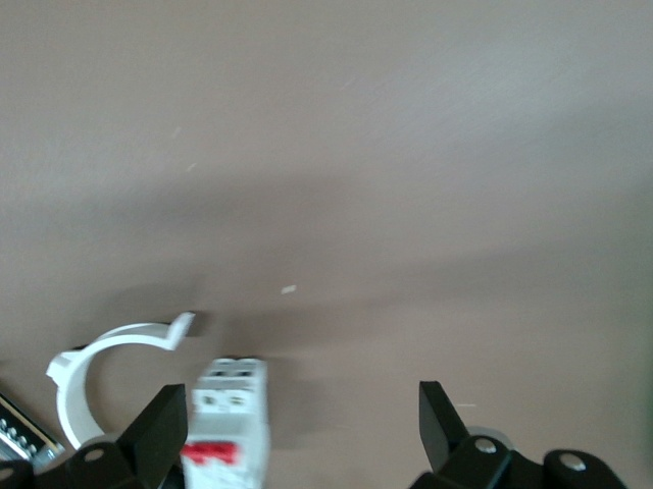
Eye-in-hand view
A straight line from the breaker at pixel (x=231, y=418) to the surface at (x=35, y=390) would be 169 millimetres long.
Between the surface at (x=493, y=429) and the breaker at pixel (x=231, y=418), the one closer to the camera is the breaker at pixel (x=231, y=418).
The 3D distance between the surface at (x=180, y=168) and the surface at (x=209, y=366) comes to 142 millimetres.
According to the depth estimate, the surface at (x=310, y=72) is 242 millimetres from the camera.
